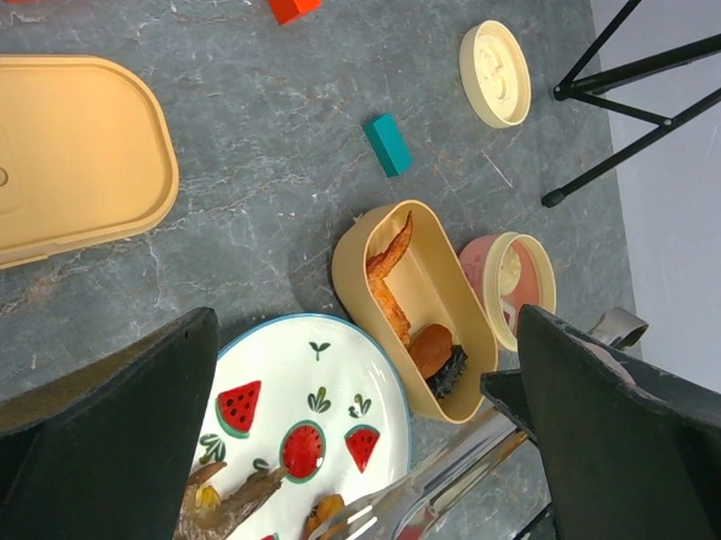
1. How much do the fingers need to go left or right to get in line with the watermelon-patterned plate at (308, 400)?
About 4.2cm to the left, I think.
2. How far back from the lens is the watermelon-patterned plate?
It's roughly 36.7cm from the lens.
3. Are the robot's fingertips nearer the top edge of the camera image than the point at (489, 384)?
Yes.
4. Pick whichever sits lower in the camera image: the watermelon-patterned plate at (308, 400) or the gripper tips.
The watermelon-patterned plate at (308, 400) is lower in the camera image.
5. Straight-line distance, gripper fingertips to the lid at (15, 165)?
21.3cm from the fingertips.
